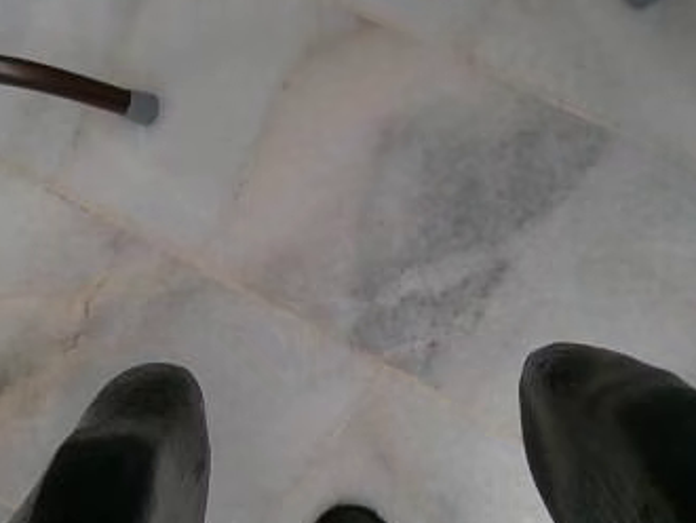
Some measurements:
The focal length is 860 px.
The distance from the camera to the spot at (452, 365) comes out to 26.3 inches.
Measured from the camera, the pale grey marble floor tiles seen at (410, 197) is 27.5 inches away.
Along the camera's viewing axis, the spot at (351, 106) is 28.3 inches out.
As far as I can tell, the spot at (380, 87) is 28.4 inches from the camera.
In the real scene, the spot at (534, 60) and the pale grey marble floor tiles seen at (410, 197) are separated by 6.1 inches, point to point.
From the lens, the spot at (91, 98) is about 26.3 inches away.
